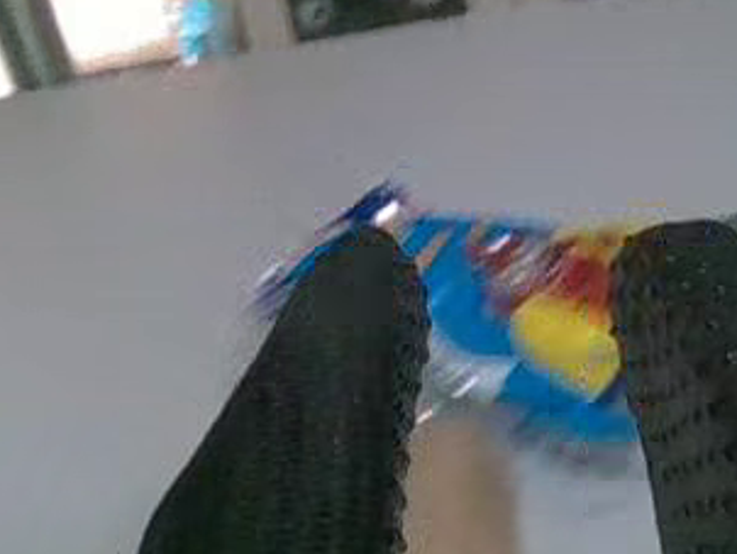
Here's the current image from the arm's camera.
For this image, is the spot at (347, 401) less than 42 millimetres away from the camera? No.
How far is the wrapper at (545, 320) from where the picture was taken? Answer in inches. 11.4
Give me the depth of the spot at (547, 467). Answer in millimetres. 258
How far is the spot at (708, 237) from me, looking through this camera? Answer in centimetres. 9.0
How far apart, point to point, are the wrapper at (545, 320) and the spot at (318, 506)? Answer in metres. 0.230
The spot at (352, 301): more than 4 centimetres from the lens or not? Yes.
